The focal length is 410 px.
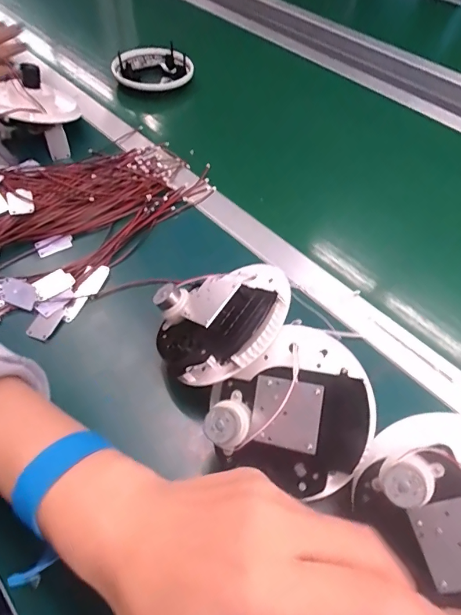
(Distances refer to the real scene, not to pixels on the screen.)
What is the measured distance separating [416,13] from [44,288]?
142.2cm

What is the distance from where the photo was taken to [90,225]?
0.474 metres

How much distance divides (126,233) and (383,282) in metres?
0.992

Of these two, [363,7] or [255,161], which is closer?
[255,161]

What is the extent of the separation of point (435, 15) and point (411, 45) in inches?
4.10

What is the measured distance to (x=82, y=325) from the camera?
403 millimetres

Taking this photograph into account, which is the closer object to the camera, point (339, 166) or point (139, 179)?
point (139, 179)

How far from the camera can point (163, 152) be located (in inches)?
21.38

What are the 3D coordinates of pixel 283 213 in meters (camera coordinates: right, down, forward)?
(0.150, -0.268, 1.172)

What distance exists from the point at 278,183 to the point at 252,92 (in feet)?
0.971

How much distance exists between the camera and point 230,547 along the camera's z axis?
144mm

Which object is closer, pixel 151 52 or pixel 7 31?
pixel 7 31

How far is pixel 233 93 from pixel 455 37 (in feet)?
3.089

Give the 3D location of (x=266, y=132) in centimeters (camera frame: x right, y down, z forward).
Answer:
(8.3, -40.4, 95.0)

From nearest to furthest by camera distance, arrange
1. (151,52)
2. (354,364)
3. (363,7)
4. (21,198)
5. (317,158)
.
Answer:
(354,364), (21,198), (151,52), (317,158), (363,7)

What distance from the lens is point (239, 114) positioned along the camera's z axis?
87.1 centimetres

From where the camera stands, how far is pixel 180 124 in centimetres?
78.8

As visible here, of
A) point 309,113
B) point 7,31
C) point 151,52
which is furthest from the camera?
point 309,113

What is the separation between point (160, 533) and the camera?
0.522 feet

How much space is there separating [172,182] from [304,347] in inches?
12.45

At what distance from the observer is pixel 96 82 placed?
33.05 inches

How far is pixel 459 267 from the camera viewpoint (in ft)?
3.710

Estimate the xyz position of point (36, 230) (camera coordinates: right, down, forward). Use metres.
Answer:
(-0.214, -0.085, 0.454)
